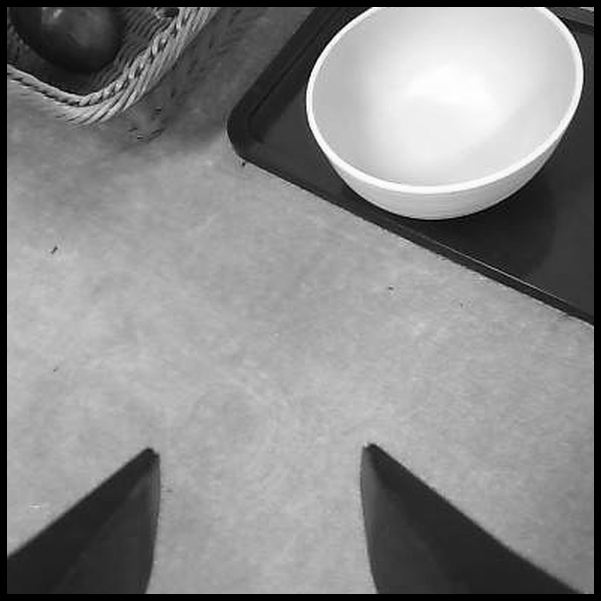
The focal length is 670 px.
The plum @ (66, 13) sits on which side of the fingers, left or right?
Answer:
left
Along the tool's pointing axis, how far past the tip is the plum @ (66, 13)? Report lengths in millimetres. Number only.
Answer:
331
